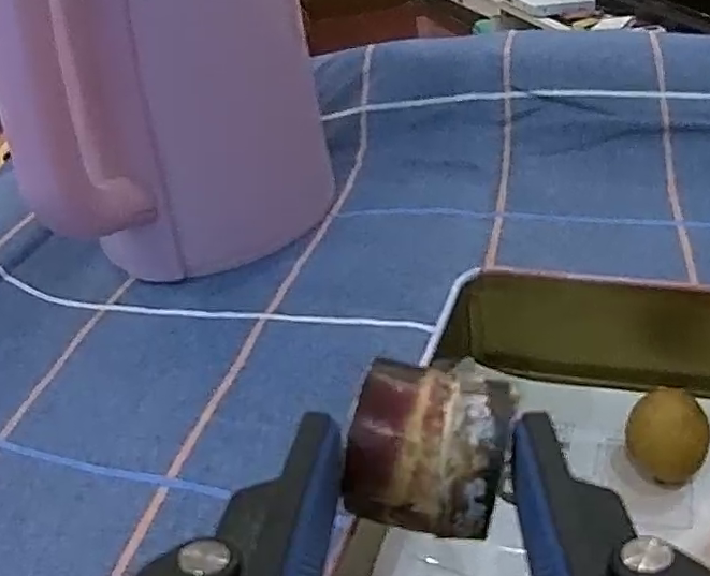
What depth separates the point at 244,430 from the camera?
22.2 centimetres

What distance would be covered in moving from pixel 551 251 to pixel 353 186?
5.05 inches

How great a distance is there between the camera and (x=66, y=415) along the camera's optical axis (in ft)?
0.79

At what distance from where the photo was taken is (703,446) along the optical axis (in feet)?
0.55

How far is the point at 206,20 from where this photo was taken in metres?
0.26

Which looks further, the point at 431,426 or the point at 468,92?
the point at 468,92

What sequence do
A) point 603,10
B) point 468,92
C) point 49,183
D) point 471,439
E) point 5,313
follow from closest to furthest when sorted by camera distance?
1. point 471,439
2. point 49,183
3. point 5,313
4. point 468,92
5. point 603,10

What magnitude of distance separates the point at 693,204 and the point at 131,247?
280mm

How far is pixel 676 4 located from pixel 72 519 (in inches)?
73.21

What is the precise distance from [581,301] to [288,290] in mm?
138

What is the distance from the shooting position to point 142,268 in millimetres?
313

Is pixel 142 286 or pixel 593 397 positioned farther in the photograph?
pixel 142 286

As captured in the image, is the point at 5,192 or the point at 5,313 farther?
the point at 5,192

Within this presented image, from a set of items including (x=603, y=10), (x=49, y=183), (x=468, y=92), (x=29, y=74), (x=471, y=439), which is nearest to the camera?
(x=471, y=439)

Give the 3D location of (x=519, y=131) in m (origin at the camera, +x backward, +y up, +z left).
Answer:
(-0.352, 0.088, -0.091)

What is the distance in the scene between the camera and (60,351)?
0.911 ft

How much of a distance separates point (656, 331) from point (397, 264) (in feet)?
0.43

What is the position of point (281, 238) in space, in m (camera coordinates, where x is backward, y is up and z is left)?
(-0.327, 0.024, 0.037)

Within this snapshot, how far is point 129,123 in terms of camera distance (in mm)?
268

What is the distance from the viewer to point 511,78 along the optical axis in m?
0.36

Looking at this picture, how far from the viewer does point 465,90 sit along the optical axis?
368 mm

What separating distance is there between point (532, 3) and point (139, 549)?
208.0 centimetres

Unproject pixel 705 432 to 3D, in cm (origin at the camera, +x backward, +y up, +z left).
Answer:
(-17.0, -4.4, -10.2)
